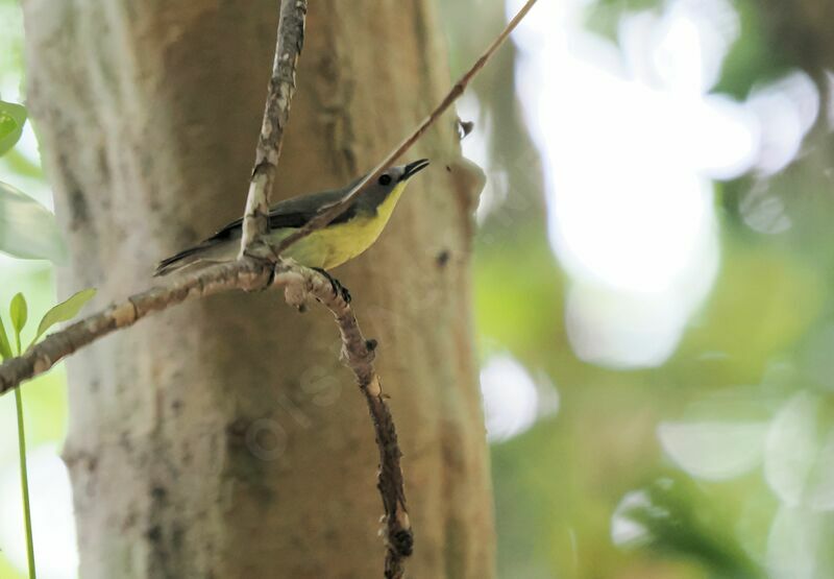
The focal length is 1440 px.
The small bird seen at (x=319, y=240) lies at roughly 50.8 cm from the camera.
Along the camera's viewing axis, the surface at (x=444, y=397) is 51.8 cm out.
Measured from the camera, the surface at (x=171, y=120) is 50.3 cm away.
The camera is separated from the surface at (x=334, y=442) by 48.6 cm.
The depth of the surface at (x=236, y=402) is 47.4 cm.
